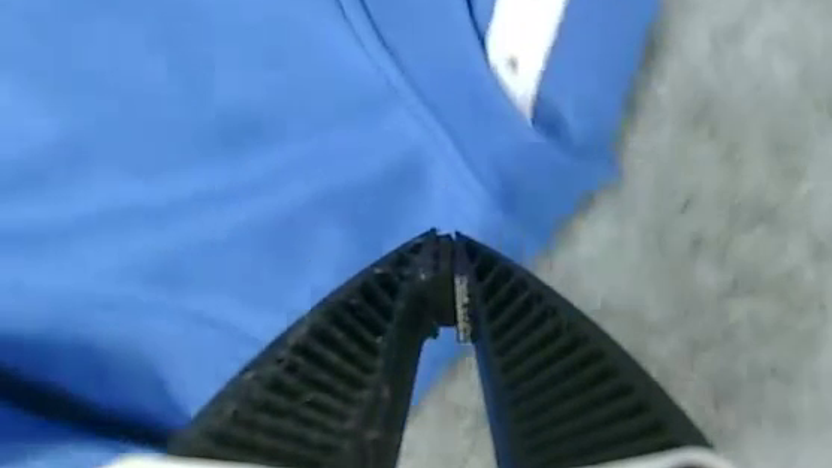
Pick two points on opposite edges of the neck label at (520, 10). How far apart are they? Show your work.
Physical size ~ 1.4 cm
Endpoints: (494, 4), (561, 21)
Size in the image = sqrt((561 - 494)**2 + (21 - 4)**2) = 69 px
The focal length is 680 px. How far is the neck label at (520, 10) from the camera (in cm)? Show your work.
Distance from the camera = focal length * physical size / size in the image = 680 * 1.4 / 69 = 13.8 cm
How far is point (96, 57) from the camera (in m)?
0.140
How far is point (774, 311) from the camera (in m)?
0.167
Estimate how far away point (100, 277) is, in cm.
16.2
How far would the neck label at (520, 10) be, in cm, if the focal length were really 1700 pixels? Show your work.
Distance from the camera = focal length * physical size / size in the image = 1700 * 1.4 / 69 = 34.5 cm
